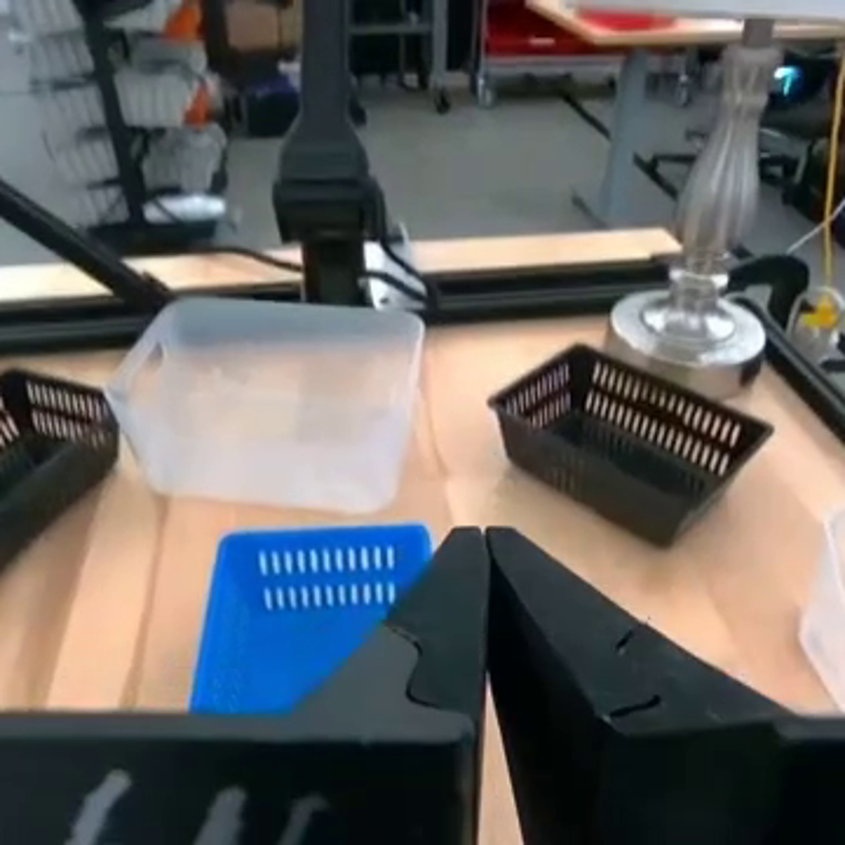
Measured from the fingertips in the gripper frame, the blue basket at pixel 306,585 lies seven centimetres to the left, eighteen centimetres down and twenty-seven centimetres forward.
